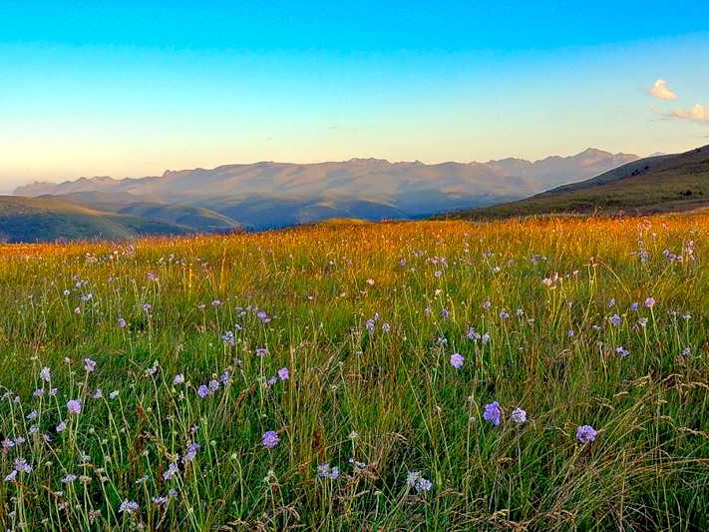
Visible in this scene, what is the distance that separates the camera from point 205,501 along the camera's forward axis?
7.05 ft

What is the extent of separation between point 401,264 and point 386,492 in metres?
5.09

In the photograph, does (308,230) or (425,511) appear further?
(308,230)

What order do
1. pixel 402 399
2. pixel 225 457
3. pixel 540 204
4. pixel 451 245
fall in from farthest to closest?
pixel 540 204 > pixel 451 245 > pixel 402 399 > pixel 225 457

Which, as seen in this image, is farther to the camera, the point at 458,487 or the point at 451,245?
the point at 451,245

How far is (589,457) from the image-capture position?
2.44 metres

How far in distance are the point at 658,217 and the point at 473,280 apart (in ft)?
51.5

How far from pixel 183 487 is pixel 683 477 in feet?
7.05

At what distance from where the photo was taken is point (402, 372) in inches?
132

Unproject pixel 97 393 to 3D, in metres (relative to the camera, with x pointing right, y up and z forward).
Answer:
(-1.28, -0.63, 2.57)

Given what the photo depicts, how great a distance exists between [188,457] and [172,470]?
0.09m

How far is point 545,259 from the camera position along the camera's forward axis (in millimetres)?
7122

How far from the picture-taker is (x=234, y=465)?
2.21 m

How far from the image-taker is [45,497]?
2209mm

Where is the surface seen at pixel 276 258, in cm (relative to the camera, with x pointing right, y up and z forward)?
(-134, 14, 894)

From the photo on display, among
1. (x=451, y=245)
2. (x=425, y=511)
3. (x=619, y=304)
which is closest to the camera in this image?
(x=425, y=511)

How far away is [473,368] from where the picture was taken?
3573 mm

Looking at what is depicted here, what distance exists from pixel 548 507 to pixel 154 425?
6.21 feet

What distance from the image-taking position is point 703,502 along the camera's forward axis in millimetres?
2214

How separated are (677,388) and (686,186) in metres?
47.1

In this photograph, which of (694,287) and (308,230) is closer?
(694,287)

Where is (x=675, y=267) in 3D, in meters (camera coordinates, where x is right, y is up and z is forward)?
(3.96, -0.03, 6.54)

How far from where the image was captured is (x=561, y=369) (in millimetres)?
3461
